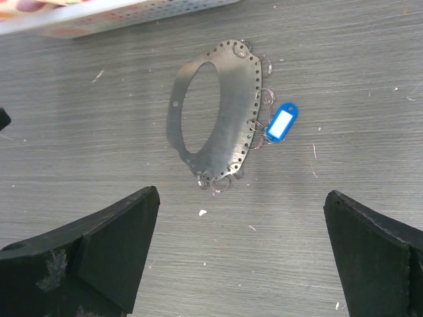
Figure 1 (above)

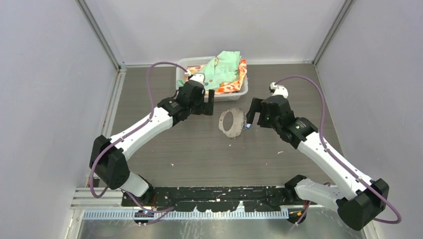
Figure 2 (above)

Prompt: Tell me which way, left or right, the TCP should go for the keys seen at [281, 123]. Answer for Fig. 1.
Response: right

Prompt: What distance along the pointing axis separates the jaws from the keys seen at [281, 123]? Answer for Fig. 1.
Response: 6.2 inches

